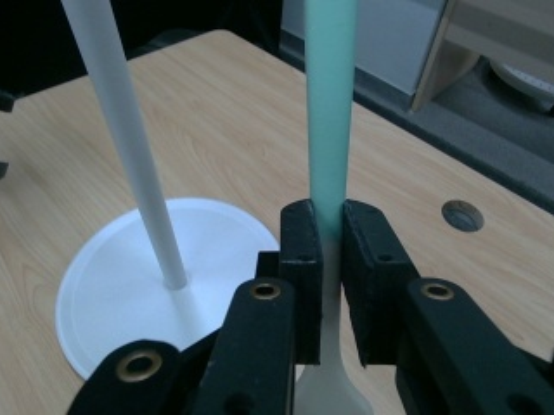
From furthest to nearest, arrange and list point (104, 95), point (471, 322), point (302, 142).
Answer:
point (302, 142) > point (104, 95) > point (471, 322)

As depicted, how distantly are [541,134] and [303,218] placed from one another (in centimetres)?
182.5

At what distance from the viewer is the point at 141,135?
218 mm

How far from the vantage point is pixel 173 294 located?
34.6cm

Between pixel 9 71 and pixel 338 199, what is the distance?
5.501 ft

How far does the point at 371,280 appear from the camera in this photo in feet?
0.25

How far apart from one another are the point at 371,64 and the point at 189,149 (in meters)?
1.34

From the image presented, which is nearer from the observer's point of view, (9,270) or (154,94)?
(9,270)

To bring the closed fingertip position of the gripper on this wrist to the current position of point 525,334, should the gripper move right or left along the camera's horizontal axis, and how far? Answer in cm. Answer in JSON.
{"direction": "right", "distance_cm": 21.9}

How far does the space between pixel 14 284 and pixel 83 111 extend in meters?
0.27

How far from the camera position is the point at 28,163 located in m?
0.46

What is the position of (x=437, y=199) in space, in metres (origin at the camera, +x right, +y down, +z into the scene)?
(0.196, -0.009, 0.449)

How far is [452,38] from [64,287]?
1442 millimetres

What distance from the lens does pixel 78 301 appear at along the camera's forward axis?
13.29 inches

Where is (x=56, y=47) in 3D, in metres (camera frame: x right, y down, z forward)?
(-0.823, -0.599, 1.439)

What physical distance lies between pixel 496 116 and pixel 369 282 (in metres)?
1.82

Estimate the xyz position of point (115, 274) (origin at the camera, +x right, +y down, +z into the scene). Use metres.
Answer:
(-0.150, 0.062, 0.357)

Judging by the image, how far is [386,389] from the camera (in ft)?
1.01

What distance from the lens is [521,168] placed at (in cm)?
137.3

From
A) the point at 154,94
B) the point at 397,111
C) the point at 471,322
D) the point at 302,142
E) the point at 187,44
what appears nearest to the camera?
the point at 471,322

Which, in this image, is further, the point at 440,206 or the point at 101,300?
the point at 440,206

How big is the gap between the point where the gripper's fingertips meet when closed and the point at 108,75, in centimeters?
13.9

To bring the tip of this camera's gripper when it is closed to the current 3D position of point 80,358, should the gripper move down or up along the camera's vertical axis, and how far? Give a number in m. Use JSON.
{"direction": "down", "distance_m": 0.114}

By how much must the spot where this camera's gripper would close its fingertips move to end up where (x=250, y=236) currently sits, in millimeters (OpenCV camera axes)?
(-42, 23, 281)

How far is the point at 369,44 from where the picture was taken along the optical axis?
1.55 metres

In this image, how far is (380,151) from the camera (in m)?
0.50

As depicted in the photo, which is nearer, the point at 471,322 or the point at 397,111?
the point at 471,322
